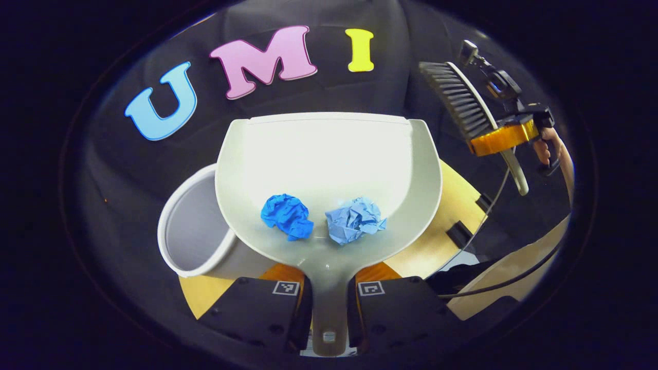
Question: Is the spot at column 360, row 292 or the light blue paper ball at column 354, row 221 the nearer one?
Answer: The spot at column 360, row 292.

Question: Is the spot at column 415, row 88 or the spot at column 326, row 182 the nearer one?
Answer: The spot at column 326, row 182.

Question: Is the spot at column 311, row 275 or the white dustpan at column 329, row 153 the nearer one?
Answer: The spot at column 311, row 275.

